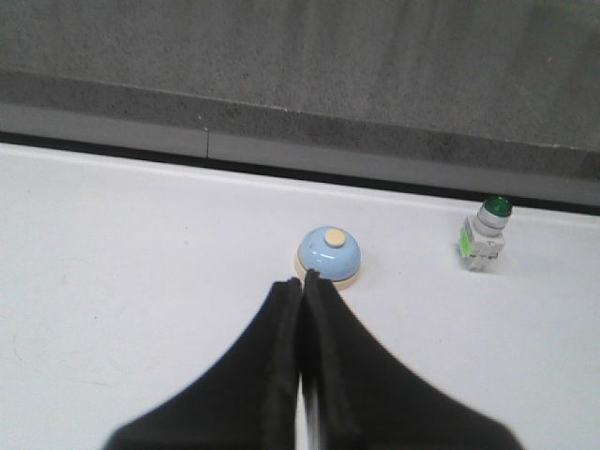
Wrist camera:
**What's the straight distance from the spot at pixel (382, 46) over to the spot at pixel (246, 80) (centimetres)?**
Approx. 23.0 centimeters.

**Find the distance between the spot at pixel (382, 46) and the camera. (Unit: centimetres)**
Approx. 63.2 centimeters.

**Distance from camera: which is greater, the spot at pixel (246, 80) or the spot at pixel (470, 342)?**
The spot at pixel (246, 80).

**Can you tell how far the spot at pixel (247, 194) is from the camera (centimetres)?**
Approx. 50.7 centimeters.

**The spot at pixel (468, 307) is how far from the camera (centimetres)?**
Approx. 43.8 centimeters.

**Need the farther of the spot at pixel (465, 161) and the spot at pixel (343, 256) from the camera.**
The spot at pixel (465, 161).

